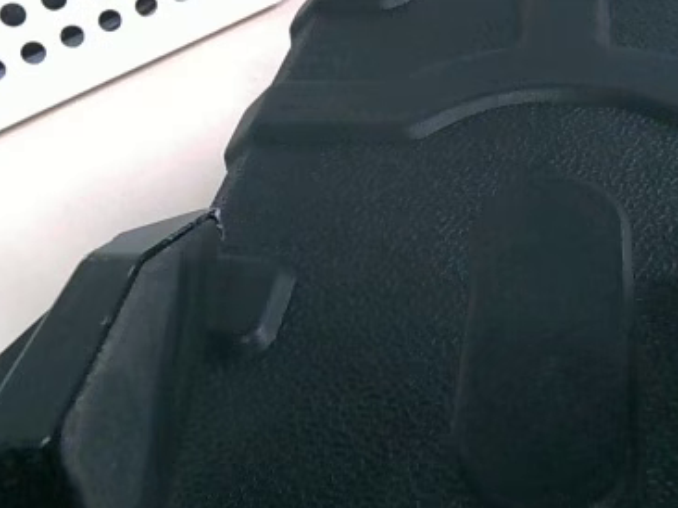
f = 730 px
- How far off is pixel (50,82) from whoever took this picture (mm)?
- Its depth is about 265 mm.
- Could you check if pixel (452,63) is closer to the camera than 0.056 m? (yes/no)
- No.
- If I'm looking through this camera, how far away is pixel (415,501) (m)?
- I'd estimate 0.084 m.
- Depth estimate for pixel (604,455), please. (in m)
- Looks like 0.082 m.
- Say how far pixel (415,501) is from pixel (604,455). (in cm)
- Roughly 2.2 cm in a straight line.
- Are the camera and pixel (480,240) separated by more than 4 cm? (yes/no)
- Yes.
